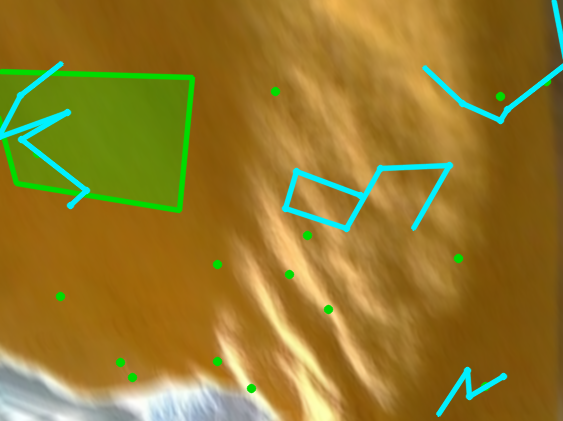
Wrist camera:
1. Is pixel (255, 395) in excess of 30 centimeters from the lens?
no
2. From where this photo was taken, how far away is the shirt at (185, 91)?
The camera sees the shirt at (185, 91) at a depth of 8.4 centimeters.
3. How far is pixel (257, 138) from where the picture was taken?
Relative to the camera, pixel (257, 138) sits at a depth of 8.2 centimeters.
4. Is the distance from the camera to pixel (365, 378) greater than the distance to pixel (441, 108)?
yes
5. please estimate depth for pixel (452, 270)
Pixel (452, 270) appears at a camera distance of 7.8 centimeters.
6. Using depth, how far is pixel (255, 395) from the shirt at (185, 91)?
A string stretched from pixel (255, 395) to the shirt at (185, 91) would measure 5.7 centimeters.
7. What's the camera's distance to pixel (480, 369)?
From the viewpoint of this photo, pixel (480, 369) is 8.8 centimeters away.
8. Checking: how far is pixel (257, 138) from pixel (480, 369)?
In the real scene, pixel (257, 138) and pixel (480, 369) are separated by 4.2 centimeters, point to point.
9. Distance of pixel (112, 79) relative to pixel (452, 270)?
Taking depth into account, pixel (452, 270) and pixel (112, 79) are 4.7 centimeters apart.
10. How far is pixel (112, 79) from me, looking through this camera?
The camera is separated from pixel (112, 79) by 8.8 centimeters.
